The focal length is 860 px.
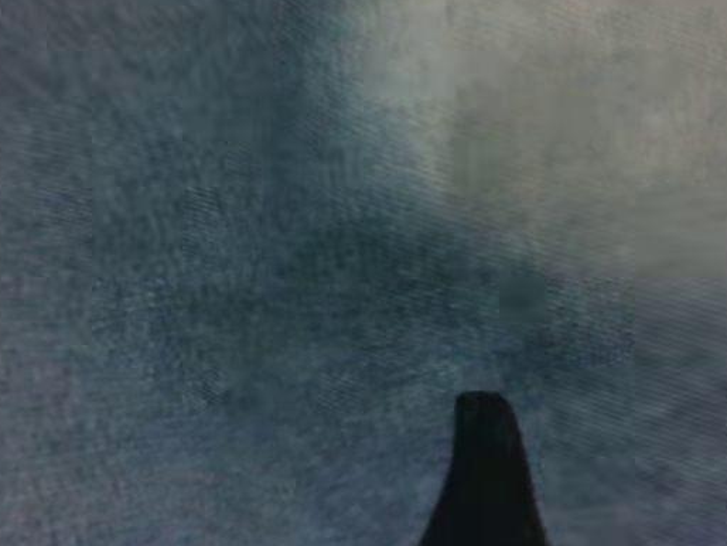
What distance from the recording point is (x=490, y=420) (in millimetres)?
118

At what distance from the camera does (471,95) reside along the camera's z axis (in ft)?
0.515

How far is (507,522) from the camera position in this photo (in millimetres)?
92

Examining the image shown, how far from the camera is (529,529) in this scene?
0.298 ft

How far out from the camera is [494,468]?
0.103m
